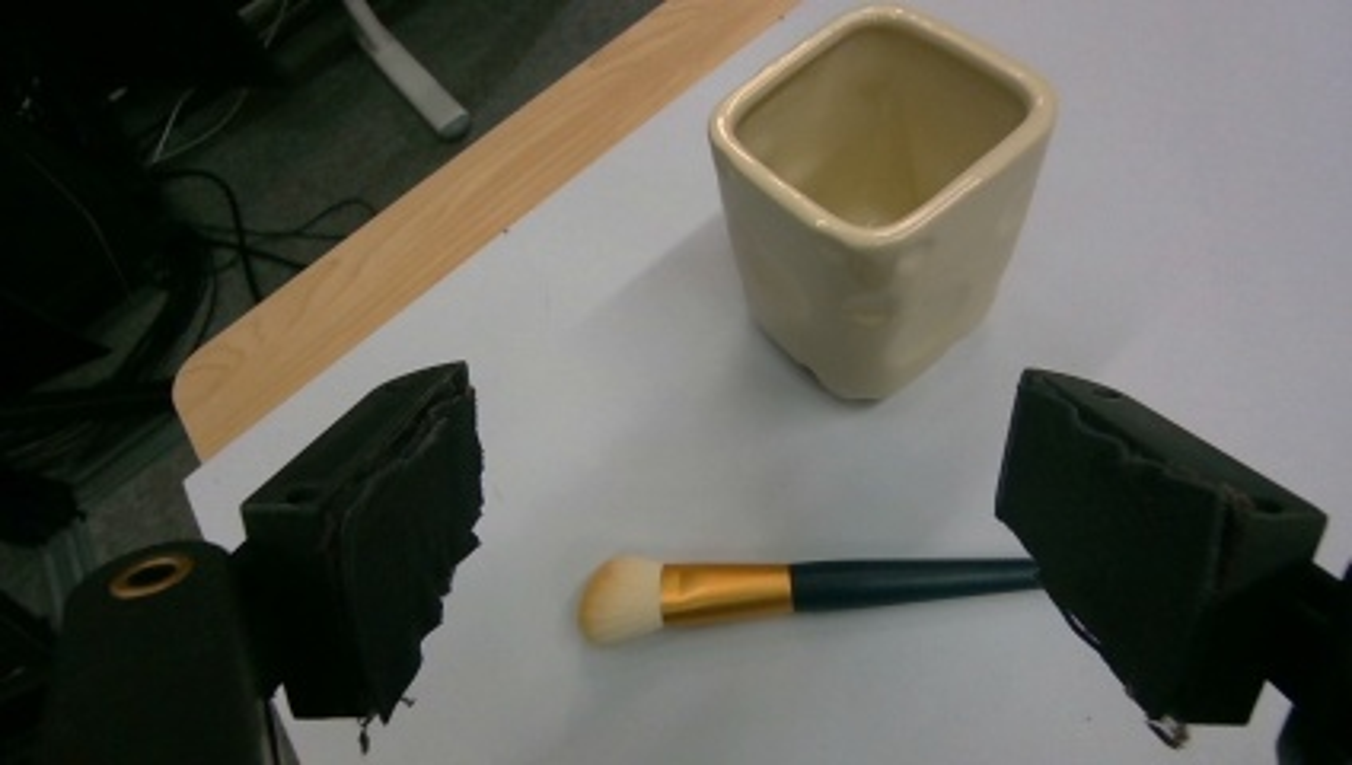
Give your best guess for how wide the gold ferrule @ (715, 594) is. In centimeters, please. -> 1.8 cm
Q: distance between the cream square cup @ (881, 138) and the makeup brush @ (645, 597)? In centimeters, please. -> 19.2 cm
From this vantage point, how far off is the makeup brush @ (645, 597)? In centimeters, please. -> 24.5 cm
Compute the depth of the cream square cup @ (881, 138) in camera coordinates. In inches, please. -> 10.4 in
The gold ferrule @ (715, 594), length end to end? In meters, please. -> 0.045 m
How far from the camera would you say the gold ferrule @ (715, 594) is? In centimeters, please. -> 24.3 cm
